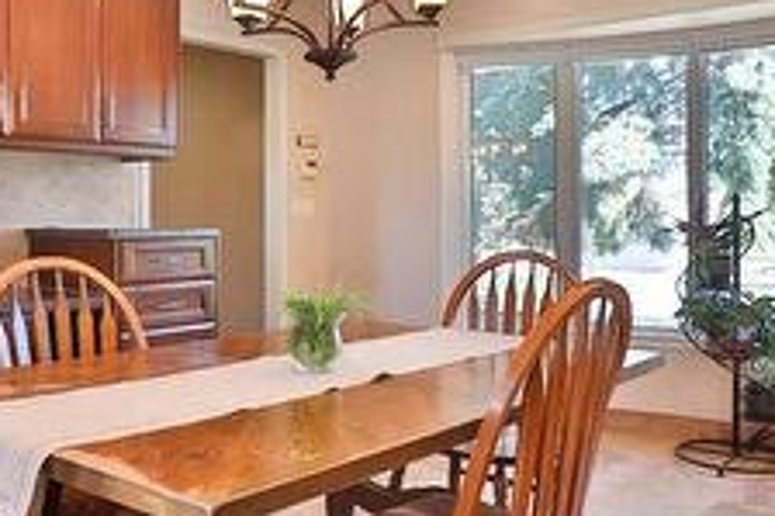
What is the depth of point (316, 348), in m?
2.113
